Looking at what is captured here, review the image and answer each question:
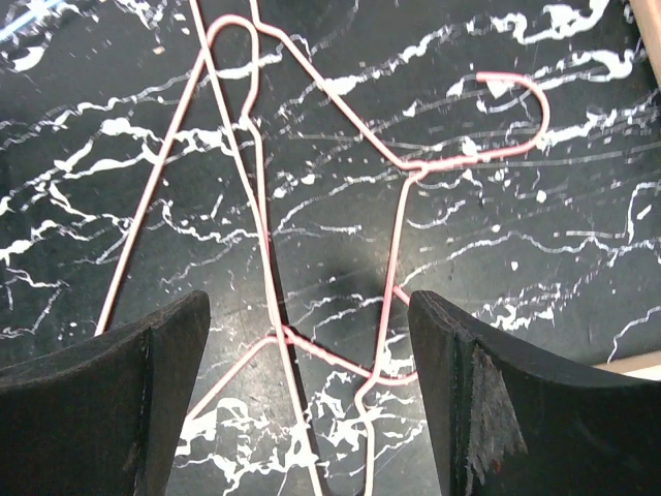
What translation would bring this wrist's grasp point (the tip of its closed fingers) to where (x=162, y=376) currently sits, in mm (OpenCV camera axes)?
(-35, 15, -47)

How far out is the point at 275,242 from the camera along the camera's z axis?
0.906 ft

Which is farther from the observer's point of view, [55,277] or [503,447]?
[55,277]

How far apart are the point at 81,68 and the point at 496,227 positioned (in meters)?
0.318

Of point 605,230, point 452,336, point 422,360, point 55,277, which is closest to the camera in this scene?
point 452,336

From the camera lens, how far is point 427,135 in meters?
0.273

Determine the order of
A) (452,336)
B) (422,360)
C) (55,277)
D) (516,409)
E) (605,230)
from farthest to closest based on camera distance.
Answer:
1. (55,277)
2. (605,230)
3. (422,360)
4. (452,336)
5. (516,409)

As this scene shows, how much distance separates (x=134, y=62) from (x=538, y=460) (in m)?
0.336

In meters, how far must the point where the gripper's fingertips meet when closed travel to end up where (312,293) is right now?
0.123

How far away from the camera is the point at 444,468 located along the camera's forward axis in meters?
0.109

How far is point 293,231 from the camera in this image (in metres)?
0.276

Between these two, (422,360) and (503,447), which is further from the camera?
(422,360)

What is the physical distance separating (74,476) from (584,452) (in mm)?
82

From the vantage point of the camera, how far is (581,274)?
0.850ft

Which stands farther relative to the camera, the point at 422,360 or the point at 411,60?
the point at 411,60

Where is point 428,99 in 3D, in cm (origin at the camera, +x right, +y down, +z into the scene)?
(6.6, -10.3, 27.4)

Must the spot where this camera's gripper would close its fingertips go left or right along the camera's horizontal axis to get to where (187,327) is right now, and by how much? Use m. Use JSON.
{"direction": "left", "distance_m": 0.035}

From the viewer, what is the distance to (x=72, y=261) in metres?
0.287

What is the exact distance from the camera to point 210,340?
0.904 feet

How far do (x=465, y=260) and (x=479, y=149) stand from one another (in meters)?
0.075

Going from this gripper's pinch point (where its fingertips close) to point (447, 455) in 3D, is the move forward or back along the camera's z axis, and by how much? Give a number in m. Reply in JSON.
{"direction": "back", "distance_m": 0.044}

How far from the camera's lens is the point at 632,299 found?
0.838ft

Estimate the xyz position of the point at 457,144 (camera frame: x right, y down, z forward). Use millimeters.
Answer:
(84, -72, 271)

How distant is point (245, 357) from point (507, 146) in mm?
224

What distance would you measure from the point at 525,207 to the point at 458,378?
20.2 centimetres

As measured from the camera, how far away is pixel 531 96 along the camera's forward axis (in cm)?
26.9

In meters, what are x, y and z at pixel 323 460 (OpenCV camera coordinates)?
(-0.005, 0.136, 0.264)
